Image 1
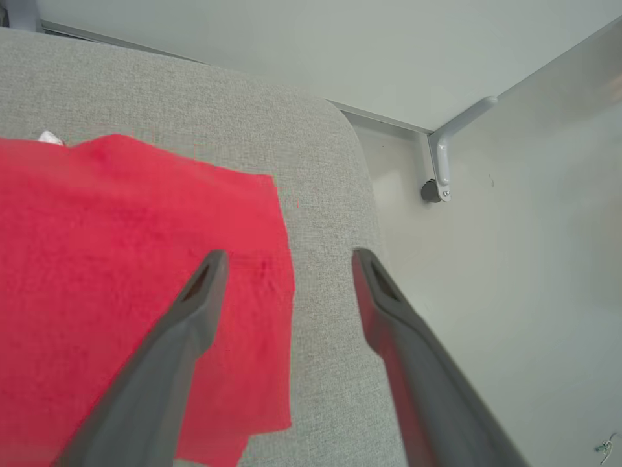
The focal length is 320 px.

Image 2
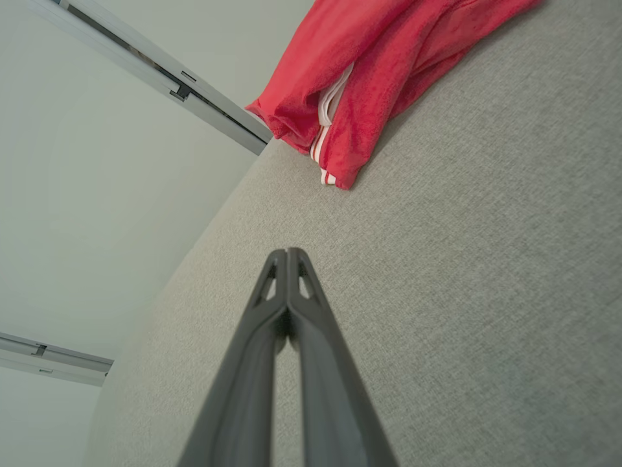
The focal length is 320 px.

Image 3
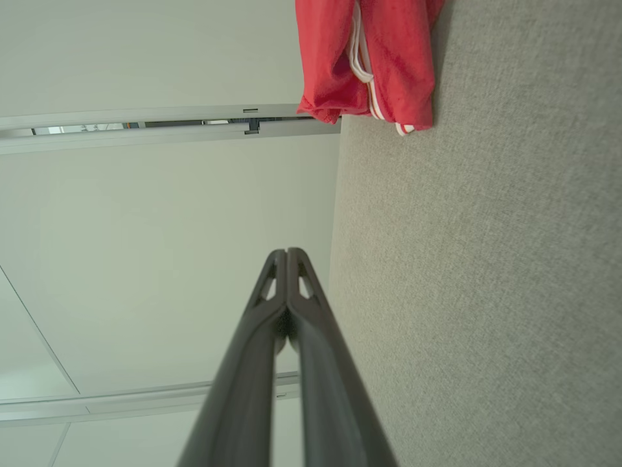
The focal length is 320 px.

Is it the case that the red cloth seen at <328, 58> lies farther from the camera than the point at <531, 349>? yes
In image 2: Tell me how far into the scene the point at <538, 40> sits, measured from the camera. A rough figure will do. about 20 cm
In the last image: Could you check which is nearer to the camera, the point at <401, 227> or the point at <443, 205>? the point at <443, 205>
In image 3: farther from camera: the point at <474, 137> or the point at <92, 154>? the point at <92, 154>
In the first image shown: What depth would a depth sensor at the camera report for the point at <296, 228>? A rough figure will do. about 29 cm
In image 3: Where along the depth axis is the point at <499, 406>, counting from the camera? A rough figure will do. about 19 cm
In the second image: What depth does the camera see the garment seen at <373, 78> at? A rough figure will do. about 23 cm
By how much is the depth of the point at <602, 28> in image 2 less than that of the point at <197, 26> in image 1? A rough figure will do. 40 cm
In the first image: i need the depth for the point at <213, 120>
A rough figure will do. about 27 cm
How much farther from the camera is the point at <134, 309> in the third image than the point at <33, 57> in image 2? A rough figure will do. 22 cm
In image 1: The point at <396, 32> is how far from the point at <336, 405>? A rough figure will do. about 71 cm
